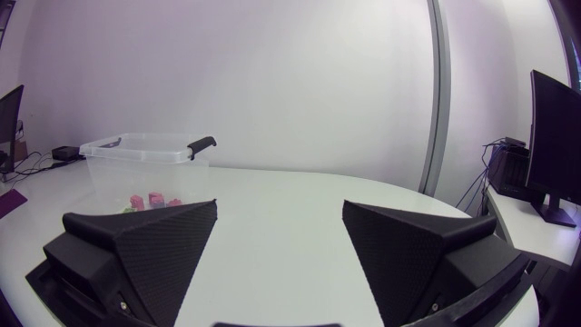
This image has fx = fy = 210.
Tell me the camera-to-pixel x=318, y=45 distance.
Approx. 704 mm.

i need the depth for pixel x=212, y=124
Approx. 770 mm.

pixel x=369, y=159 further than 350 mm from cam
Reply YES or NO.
YES.

